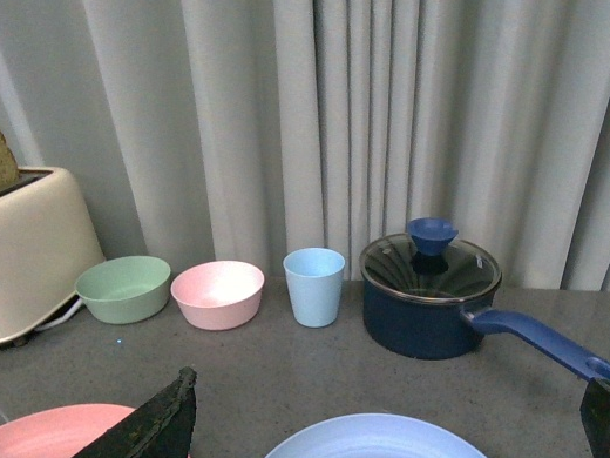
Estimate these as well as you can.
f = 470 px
**Question:** What left-right shift would put the TCP in line with the pink plate seen at <13, 456>? Tell me briefly.
**Answer:** 0.292 metres to the left, approximately.

**Question:** Must the end effector translate rightward to align with the long handle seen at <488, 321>? True or false?
**Answer:** true

**Question:** Along the gripper frame's vertical axis, how far is the pink plate seen at <13, 456> from where the gripper points? Tell me briefly.
**Answer:** Move 0.252 metres down.

